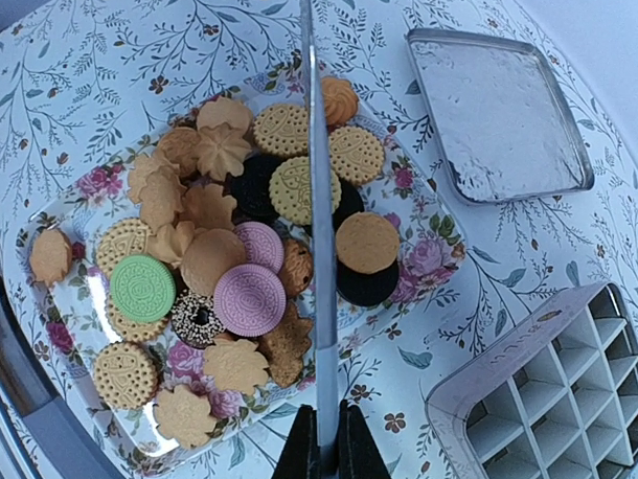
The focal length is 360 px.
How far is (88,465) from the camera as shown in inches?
7.42

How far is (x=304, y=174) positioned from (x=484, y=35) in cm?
26.8

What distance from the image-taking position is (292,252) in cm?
23.6

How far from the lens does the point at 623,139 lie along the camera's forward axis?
332 millimetres

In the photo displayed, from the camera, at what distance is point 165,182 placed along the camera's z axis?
0.214m

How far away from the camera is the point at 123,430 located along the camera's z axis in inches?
7.96

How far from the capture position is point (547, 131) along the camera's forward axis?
305 mm

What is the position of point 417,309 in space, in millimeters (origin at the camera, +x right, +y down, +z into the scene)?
(72, 51, 251)

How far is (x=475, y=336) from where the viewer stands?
251 millimetres

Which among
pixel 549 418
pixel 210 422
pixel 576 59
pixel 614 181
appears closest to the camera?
pixel 210 422

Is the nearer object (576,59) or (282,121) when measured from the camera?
(282,121)

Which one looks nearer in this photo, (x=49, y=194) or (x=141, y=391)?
(x=141, y=391)

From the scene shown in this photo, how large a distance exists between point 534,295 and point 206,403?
0.883 feet

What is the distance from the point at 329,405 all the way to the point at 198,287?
0.152 metres

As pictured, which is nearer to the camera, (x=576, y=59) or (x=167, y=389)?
(x=167, y=389)

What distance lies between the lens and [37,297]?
0.666 ft

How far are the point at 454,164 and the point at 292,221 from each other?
0.147m

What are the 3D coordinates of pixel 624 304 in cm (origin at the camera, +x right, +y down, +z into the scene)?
(25.0, 5.4, 21.4)

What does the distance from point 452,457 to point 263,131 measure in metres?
0.278

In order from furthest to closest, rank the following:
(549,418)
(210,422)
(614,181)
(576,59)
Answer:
(576,59) > (614,181) > (549,418) > (210,422)

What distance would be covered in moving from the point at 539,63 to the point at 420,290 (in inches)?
12.46

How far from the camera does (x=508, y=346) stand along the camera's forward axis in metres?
0.230

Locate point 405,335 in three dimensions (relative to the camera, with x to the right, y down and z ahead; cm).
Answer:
(6.2, 6.9, 24.5)
